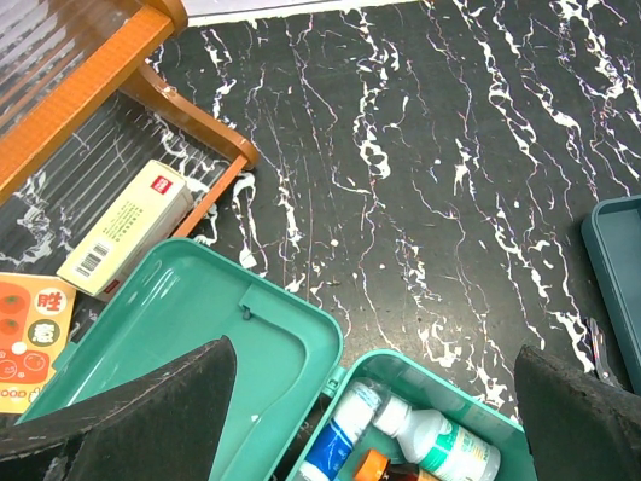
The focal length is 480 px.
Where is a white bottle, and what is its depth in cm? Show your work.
Position in the image: (436, 444)
Endpoints: (381, 410), (493, 479)
Span in pixels = sqrt((493 - 381)**2 + (479 - 410)**2) = 132 px
Actual span ~ 10.1 cm
Distance = focal length * actual span / span in pixels = 480 * 10.1 / 132 = 36.7 cm
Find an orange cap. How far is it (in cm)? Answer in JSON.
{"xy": [374, 464], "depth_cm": 35.9}
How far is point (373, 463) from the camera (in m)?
0.359
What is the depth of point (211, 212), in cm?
42.7
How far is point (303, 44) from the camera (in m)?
0.485
